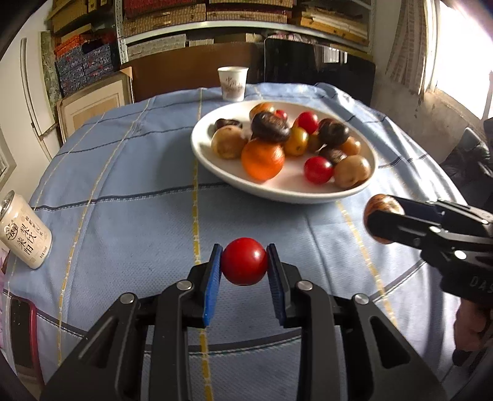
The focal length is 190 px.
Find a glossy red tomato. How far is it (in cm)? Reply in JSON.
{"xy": [244, 262], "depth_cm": 10.4}
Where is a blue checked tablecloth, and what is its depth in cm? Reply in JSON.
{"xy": [123, 191], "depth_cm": 20.7}
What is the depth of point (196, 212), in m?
0.187
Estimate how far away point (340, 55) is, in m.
1.544
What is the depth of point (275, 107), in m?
0.321
